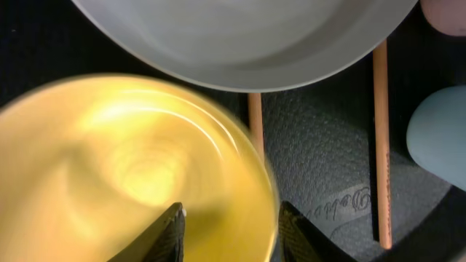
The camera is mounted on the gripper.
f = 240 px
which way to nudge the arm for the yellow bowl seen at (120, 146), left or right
From what I can see, left.
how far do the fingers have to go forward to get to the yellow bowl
3.8 cm along the approach axis.
